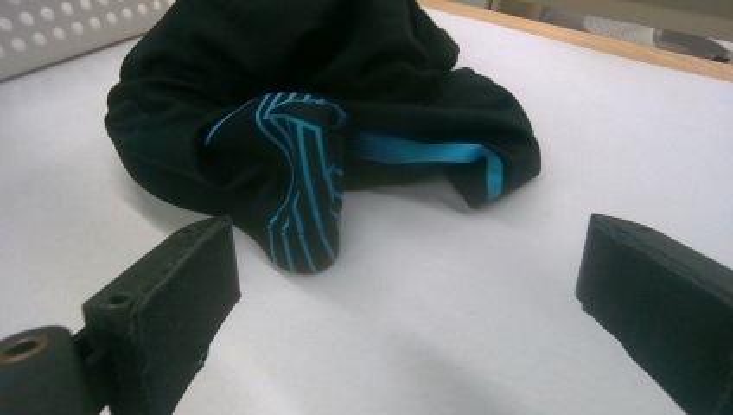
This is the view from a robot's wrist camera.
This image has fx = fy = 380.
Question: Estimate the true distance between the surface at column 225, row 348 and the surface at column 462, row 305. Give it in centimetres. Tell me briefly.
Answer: Close to 9.9cm.

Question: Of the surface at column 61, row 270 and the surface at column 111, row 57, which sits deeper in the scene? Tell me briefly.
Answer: The surface at column 111, row 57, I'd say.

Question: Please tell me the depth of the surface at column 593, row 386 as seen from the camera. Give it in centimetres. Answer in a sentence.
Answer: Its depth is about 13.7cm.

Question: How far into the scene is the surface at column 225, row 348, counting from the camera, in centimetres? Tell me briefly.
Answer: Depth: 14.9cm.

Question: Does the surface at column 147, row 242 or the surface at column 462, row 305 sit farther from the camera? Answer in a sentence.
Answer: My answer is the surface at column 147, row 242.

